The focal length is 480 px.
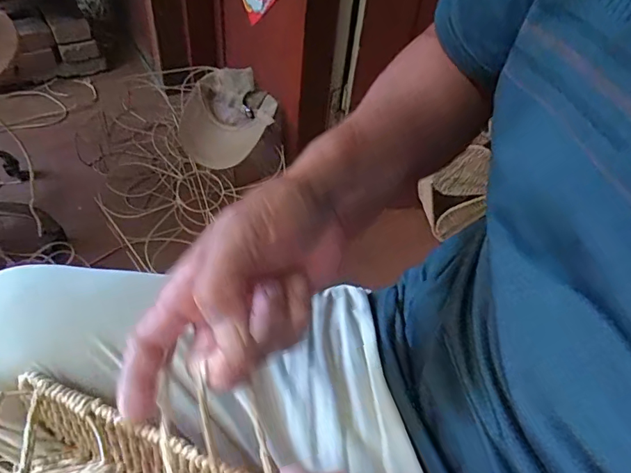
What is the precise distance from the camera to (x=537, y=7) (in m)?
0.268

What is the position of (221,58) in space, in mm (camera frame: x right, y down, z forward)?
(-398, -751, 1978)

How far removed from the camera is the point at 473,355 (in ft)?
0.983

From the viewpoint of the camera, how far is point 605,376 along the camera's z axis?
0.234 m

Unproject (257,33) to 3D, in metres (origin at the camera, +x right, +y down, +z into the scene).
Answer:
(-0.133, -0.458, 1.067)

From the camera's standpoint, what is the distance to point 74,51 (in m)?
1.315

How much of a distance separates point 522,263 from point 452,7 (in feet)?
0.705

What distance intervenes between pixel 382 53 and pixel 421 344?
2.327ft

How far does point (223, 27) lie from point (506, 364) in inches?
75.09

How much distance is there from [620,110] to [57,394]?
1.090 feet

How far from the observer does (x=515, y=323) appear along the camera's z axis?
0.276m

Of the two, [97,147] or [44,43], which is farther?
[44,43]

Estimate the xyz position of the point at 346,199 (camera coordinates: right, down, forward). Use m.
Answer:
(0.019, -0.023, 0.301)

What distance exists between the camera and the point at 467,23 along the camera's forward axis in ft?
1.184

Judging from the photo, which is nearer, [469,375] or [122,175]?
[469,375]

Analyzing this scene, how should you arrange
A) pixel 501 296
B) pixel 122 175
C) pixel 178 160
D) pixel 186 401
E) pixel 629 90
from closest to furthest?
pixel 629 90 → pixel 501 296 → pixel 186 401 → pixel 178 160 → pixel 122 175

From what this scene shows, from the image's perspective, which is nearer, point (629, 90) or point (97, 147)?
point (629, 90)

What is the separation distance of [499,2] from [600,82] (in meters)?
0.120

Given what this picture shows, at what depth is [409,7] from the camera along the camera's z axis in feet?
2.813

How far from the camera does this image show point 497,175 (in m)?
0.299

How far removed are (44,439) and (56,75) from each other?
4.010 ft

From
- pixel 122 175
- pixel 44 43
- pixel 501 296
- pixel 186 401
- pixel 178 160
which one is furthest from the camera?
pixel 44 43

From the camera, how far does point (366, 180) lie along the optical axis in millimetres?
313
